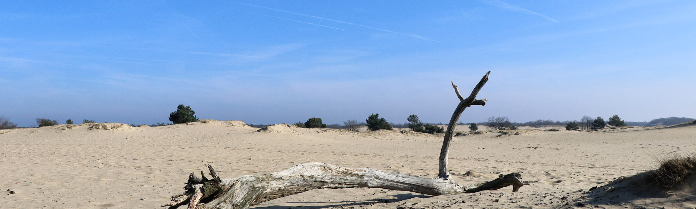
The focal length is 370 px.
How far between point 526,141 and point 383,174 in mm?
20838

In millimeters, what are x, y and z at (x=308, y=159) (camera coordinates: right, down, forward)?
(-1439, 2028, 13719)

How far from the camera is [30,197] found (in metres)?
6.47

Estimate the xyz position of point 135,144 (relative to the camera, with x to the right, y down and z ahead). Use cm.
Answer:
(-1086, 204, 1911)

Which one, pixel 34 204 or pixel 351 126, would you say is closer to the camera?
pixel 34 204

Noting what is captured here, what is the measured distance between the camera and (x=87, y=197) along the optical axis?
6.49 meters

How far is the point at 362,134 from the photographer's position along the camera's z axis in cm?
2894

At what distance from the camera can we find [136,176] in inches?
350

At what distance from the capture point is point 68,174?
29.2ft

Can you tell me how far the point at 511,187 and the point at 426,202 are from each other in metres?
2.49

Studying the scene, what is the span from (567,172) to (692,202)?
6.10m

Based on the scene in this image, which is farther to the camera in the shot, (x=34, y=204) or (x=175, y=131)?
(x=175, y=131)

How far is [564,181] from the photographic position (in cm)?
797

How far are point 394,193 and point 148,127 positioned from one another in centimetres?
2699

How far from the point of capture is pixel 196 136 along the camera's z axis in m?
24.2

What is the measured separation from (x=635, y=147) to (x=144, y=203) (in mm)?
19644

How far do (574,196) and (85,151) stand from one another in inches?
653

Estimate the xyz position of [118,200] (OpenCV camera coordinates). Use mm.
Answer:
(-3915, 1638, 6375)

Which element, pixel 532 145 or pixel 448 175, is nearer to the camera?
pixel 448 175

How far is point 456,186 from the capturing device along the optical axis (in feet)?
20.7

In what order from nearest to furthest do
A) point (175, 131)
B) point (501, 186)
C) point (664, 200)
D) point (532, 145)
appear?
1. point (664, 200)
2. point (501, 186)
3. point (532, 145)
4. point (175, 131)

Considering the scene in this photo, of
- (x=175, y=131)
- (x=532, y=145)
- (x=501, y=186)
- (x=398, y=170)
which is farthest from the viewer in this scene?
(x=175, y=131)

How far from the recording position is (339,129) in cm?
3203
